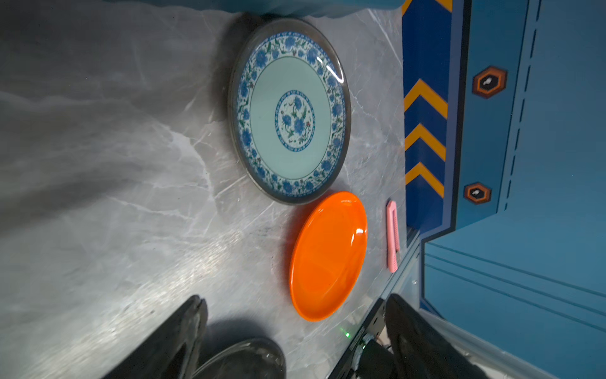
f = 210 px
The straight-line distance between the gripper tips and the orange plate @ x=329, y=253 is 19.4 cm.
